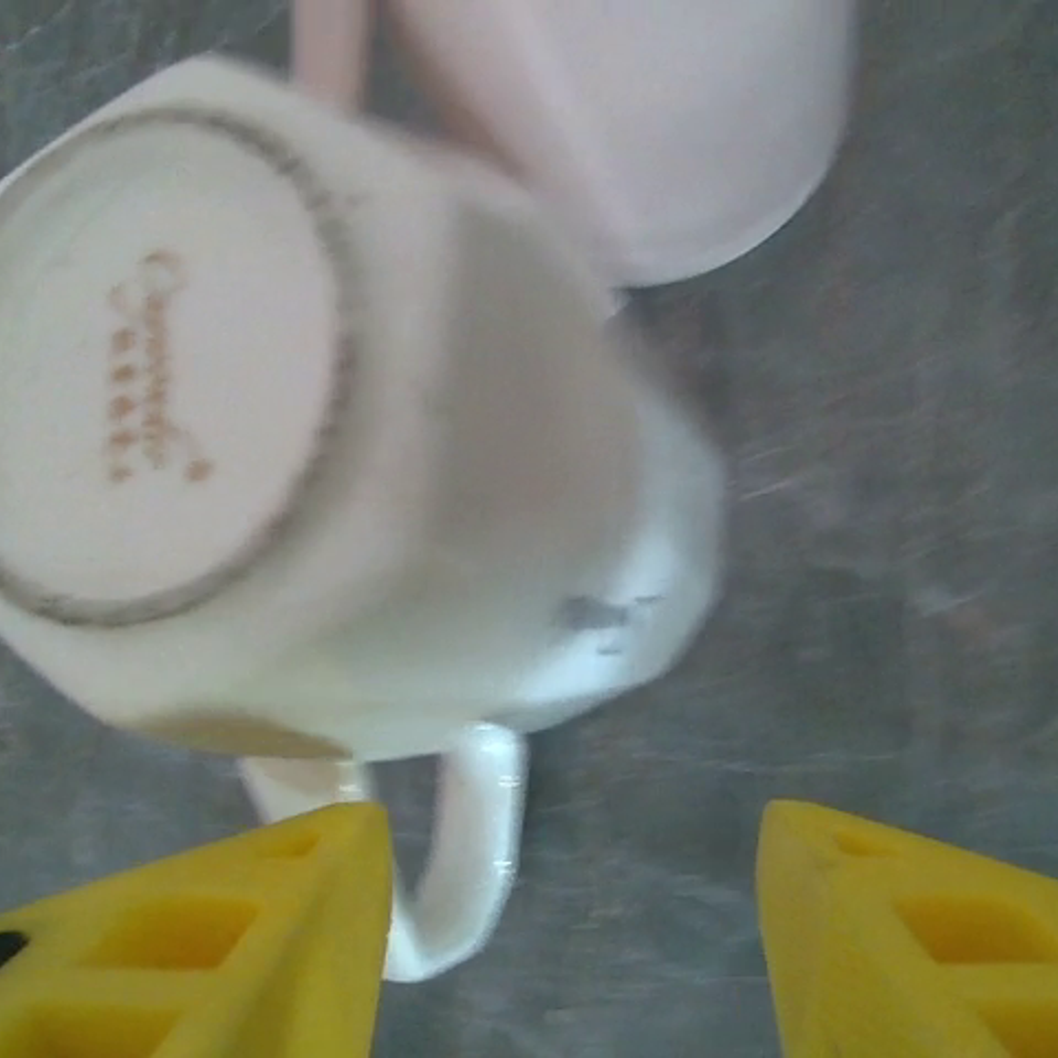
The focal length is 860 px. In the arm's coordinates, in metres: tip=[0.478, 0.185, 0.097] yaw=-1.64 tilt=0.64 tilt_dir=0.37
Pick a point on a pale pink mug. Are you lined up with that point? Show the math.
Pale pink mug: at (631, 111)
Going straight down, the gripper lands at: (695, 747)
Error right in the picture ≈ 0.001 m
Error up in the picture ≈ 0.099 m
Picture right, in the arm's axes = (cos(yaw), sin(yaw)) = (cos(-1.64), sin(-1.64)) = (-0.069, -0.998)
Picture up, in the arm's axes = (-sin(yaw), cos(yaw)) = (0.998, -0.069)
Move = error right × picture right + error up × picture up = 0.001 × (-0.069, -0.998) + 0.099 × (0.998, -0.069) = (0.099, -0.008) m
Goal = tip + move = (0.478, 0.185) + (0.099, -0.008) = (0.577, 0.177) m
Length of the move = √(0.099² + (-0.008)²) = 0.099 m
Lined up (within 0.02 m)? 0.099 ≥ 0.02, so no
